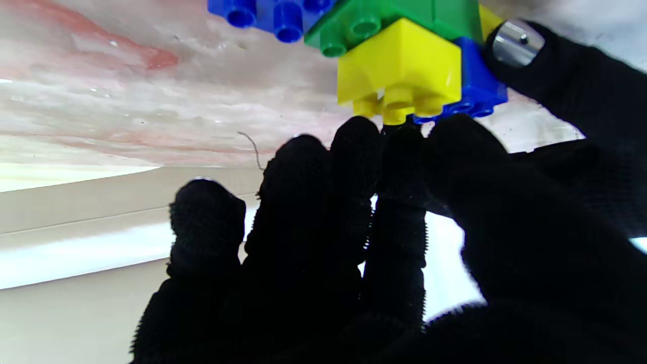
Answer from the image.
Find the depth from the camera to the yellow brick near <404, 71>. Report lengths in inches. The depth is 3.3in.
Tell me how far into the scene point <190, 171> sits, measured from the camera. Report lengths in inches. Close to 18.0in.
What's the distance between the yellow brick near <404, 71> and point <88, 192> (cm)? My estimate is 48.5cm.
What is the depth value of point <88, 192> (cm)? Its depth is about 40.4cm.
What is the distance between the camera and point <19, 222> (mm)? 370mm.
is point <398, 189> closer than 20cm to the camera yes
